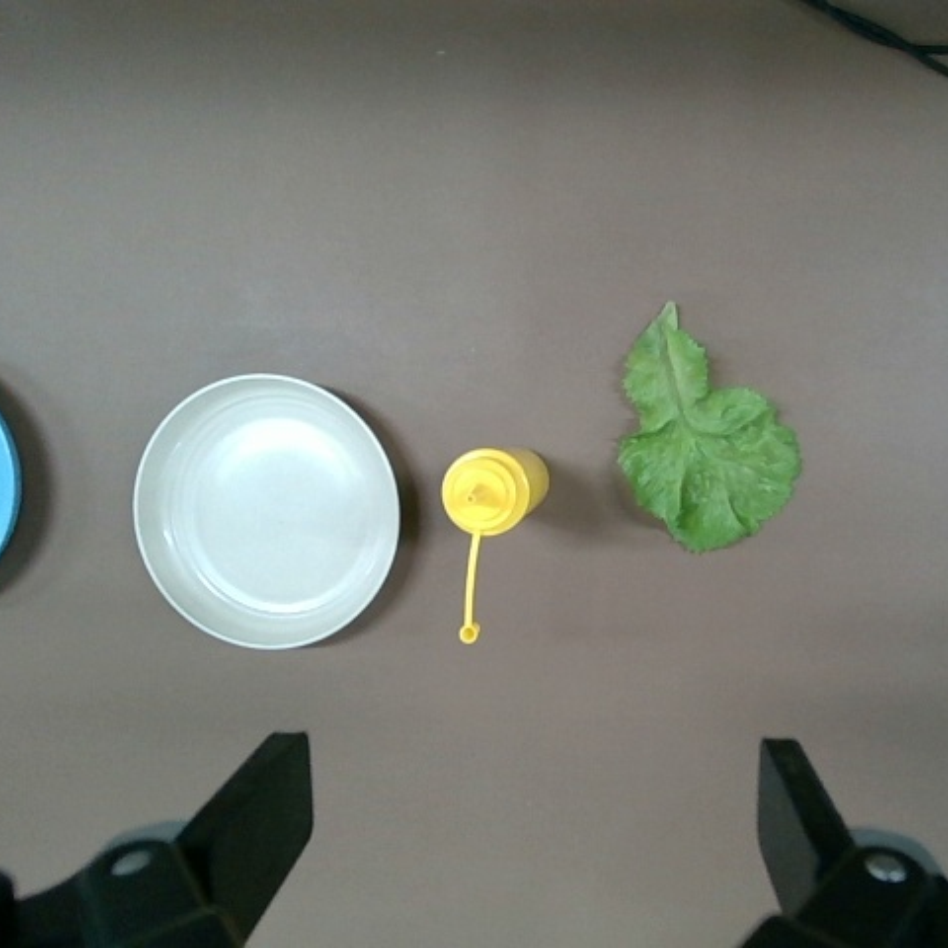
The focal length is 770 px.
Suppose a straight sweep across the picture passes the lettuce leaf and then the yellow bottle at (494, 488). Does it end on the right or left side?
Left.
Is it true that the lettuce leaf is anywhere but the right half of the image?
No.
